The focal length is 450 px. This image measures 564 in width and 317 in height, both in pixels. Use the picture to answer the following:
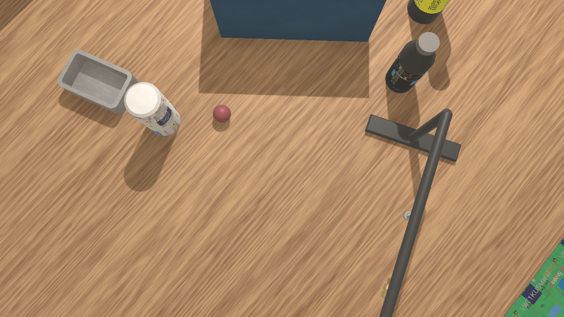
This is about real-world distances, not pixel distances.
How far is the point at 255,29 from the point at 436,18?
32.1 cm

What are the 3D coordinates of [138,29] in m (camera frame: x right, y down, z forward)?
(-0.257, -0.230, 0.797)

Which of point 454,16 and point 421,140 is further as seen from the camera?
point 454,16

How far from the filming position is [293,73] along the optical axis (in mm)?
784

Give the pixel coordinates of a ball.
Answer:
[221,113]

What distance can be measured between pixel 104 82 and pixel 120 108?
0.217 feet

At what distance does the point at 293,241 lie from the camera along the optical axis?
738mm

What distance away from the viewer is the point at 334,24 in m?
0.730

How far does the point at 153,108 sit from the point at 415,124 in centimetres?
43.5

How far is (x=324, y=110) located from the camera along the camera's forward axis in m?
0.774

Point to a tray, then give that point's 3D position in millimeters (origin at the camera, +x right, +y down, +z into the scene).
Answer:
(96,80), at (-323, -135, 778)

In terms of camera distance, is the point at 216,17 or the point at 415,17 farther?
the point at 415,17

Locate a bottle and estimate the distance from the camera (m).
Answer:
(412, 63), 0.662 m

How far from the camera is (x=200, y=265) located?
2.402 ft

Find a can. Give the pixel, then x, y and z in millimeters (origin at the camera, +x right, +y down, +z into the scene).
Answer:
[152,108], at (-185, -71, 636)

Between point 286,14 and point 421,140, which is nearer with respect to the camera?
point 286,14

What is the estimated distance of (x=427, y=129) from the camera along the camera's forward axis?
66.9 centimetres

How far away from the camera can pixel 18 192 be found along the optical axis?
2.463 feet

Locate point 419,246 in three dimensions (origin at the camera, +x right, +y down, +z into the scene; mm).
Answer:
(227, 145, 737)

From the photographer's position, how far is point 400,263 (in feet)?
1.854

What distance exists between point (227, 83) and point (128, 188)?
246 mm
